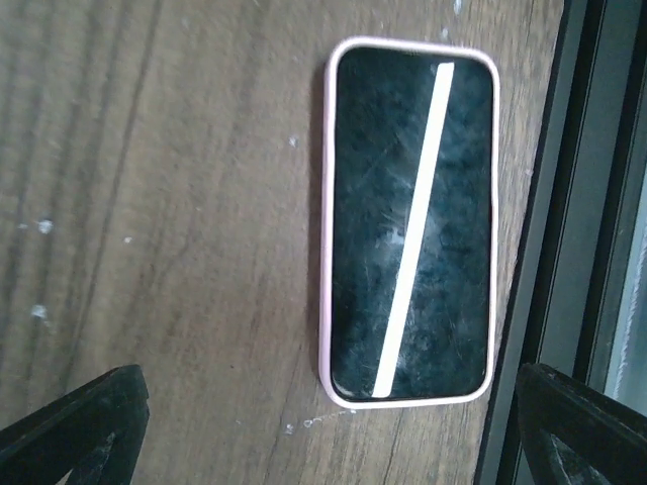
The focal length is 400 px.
distance from camera to the spot at 627,206, in centimeters? About 19.4 centimeters.
Find the distance between the spot at 428,272 and the camera. In centimeters, please. About 16.7 centimeters.
Is it the case that the spot at 606,331 is closer to the camera than the spot at 189,135? Reply YES or NO. NO.
